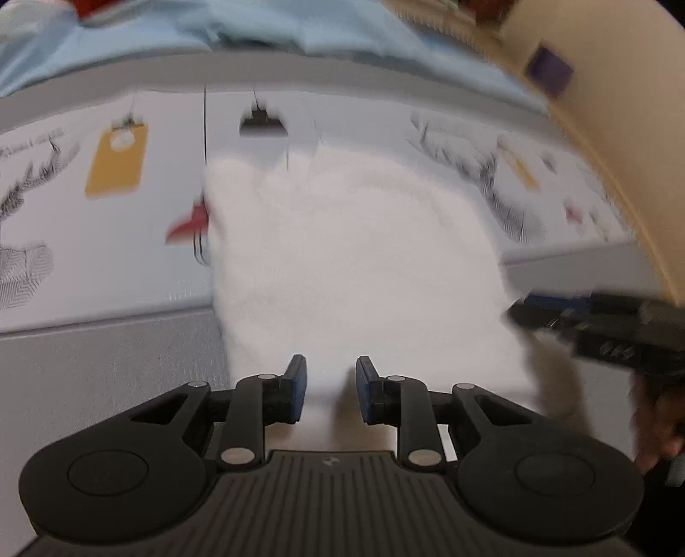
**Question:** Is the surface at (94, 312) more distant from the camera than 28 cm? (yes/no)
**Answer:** No.

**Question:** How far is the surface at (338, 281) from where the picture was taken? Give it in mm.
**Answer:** 209 mm.

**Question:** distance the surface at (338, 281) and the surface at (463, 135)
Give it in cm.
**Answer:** 44 cm.

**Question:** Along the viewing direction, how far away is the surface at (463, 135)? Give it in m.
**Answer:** 0.48 m.

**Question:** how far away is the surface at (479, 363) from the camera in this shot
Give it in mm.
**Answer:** 201 mm.

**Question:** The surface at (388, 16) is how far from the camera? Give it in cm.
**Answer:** 50 cm.

